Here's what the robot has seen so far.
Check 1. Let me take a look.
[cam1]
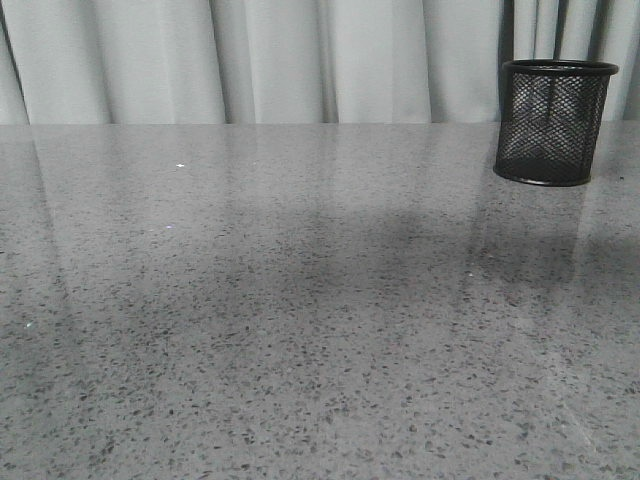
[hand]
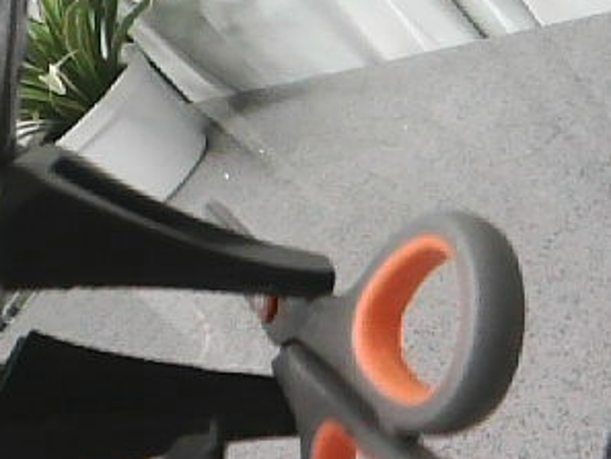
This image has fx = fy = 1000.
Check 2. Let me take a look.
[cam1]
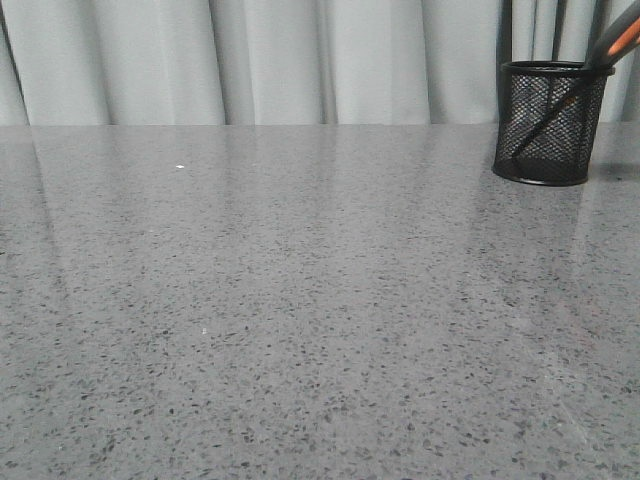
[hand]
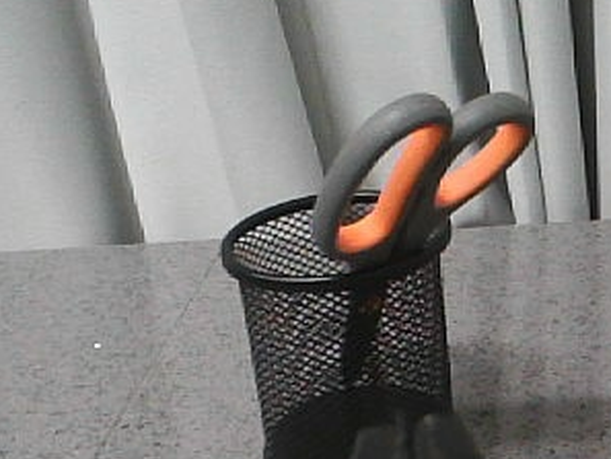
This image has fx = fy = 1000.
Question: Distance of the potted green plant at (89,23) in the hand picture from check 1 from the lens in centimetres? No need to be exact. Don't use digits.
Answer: one hundred nine centimetres

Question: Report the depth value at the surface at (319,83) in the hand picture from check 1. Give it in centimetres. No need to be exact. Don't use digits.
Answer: one hundred eight centimetres

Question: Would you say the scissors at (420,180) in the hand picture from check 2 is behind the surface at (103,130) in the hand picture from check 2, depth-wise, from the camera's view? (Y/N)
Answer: N

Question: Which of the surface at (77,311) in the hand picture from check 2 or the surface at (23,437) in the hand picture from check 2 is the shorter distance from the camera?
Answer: the surface at (23,437) in the hand picture from check 2

